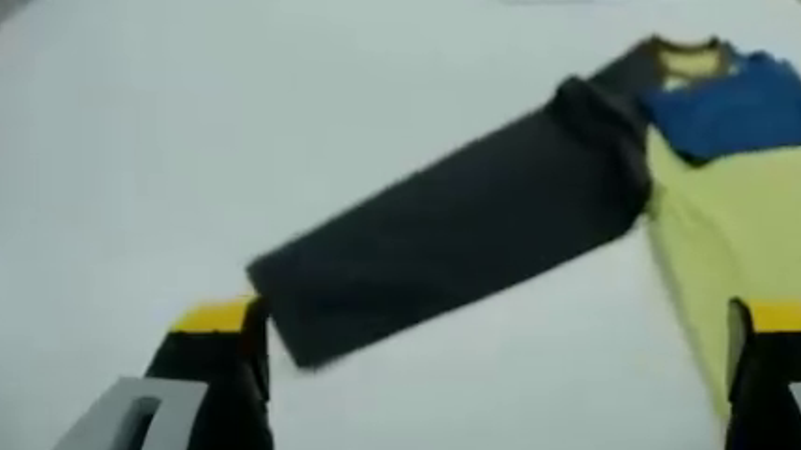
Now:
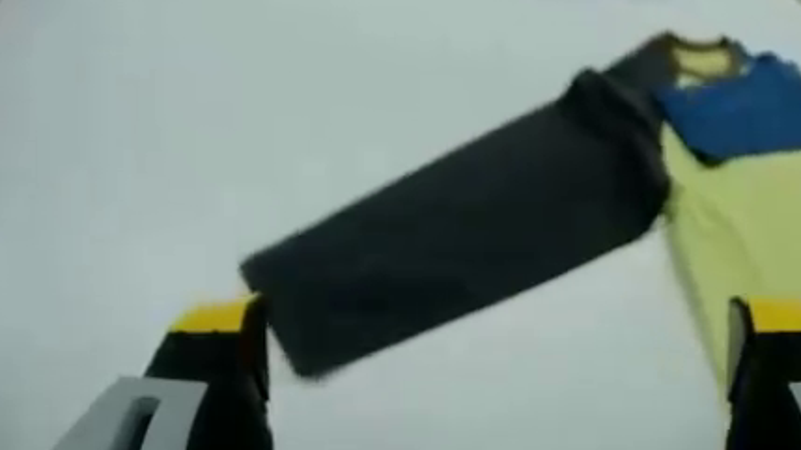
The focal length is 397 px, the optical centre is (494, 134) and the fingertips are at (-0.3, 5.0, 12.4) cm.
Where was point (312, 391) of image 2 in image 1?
[312, 383]
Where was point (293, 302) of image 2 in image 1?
[293, 300]
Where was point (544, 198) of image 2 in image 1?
[528, 202]
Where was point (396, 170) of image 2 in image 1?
[390, 177]
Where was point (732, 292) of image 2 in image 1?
[726, 292]
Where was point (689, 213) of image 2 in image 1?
[673, 213]
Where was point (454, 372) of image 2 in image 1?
[445, 364]
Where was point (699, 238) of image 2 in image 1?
[682, 237]
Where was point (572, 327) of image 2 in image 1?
[555, 323]
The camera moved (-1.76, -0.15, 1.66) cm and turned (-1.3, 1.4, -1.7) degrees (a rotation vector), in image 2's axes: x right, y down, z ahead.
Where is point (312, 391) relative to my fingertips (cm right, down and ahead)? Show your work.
Match in image 1: (312, 383)
Lens distortion: too large to triangulate
Estimated depth: about 16.7 cm
Right of the camera: about -9.9 cm
Down from the camera: about 14.0 cm
From the fingertips = (right, down, depth) - fingertips = (-9.9, 14.0, 16.7) - (-0.3, 5.0, 12.4) = (-9.6, 9.0, 4.3) cm
If I closed now, would that point be between the fingertips? no
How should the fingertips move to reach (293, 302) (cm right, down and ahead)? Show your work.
Match in image 1: (293, 300)
Lens distortion: too large to triangulate
Estimated depth: about 19.8 cm
Right of the camera: about -11.8 cm
Down from the camera: about 9.9 cm
From the fingertips = (right, down, depth) - fingertips = (-11.8, 9.9, 19.8) - (-0.3, 5.0, 12.4) = (-11.5, 4.9, 7.4) cm
If I closed now, would that point be between the fingertips? no
